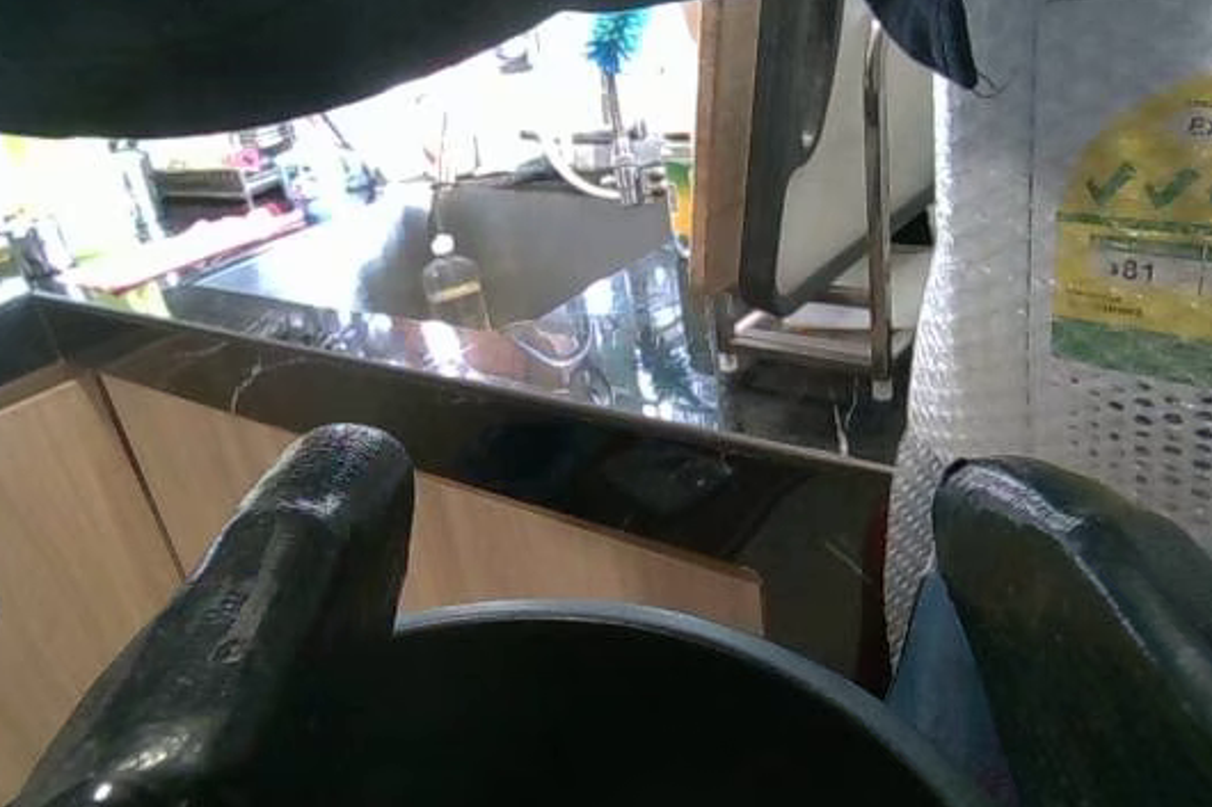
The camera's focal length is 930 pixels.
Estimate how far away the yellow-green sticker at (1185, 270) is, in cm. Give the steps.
Real size ~ 7.7 cm
Edge pixels: (1185, 83), (1185, 378)
Size in pixels = 378 - 83 = 295 px
Distance from the camera = focal length * real size / size in pixels = 930 * 7.7 / 295 = 24.3 cm
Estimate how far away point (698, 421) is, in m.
0.532
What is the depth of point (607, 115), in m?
1.111
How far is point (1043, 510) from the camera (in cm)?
8.0
